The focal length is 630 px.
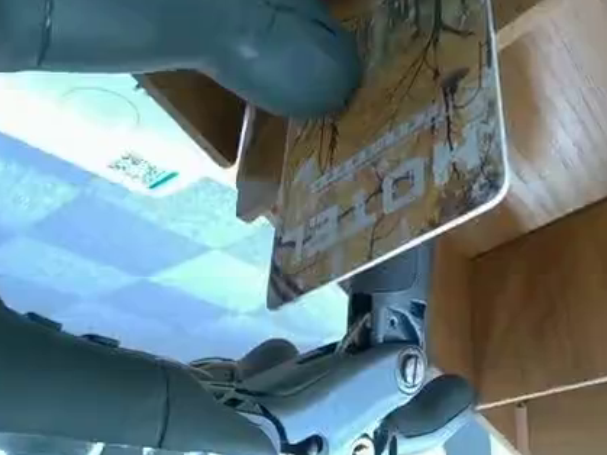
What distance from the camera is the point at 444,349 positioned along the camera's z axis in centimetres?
19.1

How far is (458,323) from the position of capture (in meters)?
0.200

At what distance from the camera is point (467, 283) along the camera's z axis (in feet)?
0.687

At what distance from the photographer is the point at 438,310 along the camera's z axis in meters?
0.196

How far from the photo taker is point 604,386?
0.190m

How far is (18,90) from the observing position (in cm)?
22.7

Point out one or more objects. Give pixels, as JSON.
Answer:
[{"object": "brown-and-gold rectangular card", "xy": [402, 129]}]
